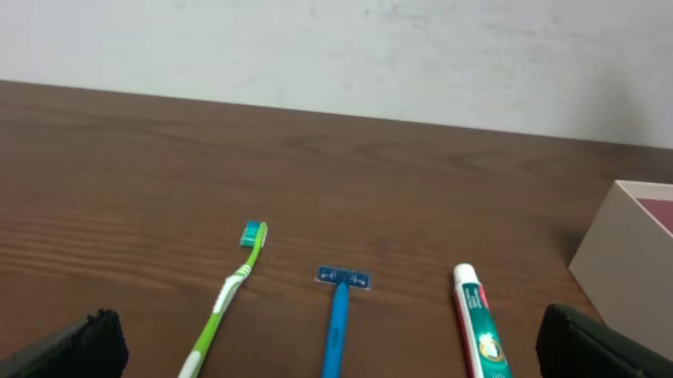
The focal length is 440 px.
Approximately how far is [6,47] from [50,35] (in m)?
0.07

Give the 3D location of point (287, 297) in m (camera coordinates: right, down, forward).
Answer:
(-0.037, 0.080, 0.323)

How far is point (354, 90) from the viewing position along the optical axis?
0.60m

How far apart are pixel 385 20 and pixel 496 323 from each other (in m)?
0.39

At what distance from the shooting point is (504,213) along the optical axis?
0.45 m

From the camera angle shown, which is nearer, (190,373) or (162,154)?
(190,373)

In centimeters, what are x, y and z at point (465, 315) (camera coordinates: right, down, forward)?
(8.8, 8.7, 30.8)

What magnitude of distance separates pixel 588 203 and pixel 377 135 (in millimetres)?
255

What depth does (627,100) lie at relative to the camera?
0.61m

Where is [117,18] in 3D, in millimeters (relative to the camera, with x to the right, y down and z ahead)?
(-285, -222, 548)

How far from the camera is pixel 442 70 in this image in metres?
0.58

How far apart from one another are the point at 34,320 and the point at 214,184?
0.638 ft

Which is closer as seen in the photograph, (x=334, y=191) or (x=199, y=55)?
(x=334, y=191)

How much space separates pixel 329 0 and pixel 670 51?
17.59 inches

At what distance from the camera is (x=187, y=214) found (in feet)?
1.28

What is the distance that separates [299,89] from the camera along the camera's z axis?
0.60 metres

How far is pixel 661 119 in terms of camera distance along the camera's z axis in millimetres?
622

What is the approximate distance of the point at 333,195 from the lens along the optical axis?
44.2 cm

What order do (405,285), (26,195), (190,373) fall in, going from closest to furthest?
1. (190,373)
2. (405,285)
3. (26,195)

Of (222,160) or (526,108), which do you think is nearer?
(222,160)

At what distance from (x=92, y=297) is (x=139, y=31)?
394 millimetres

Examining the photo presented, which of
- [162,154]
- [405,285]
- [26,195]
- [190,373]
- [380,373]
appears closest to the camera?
[190,373]

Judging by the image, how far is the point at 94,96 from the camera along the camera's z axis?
57.7 centimetres
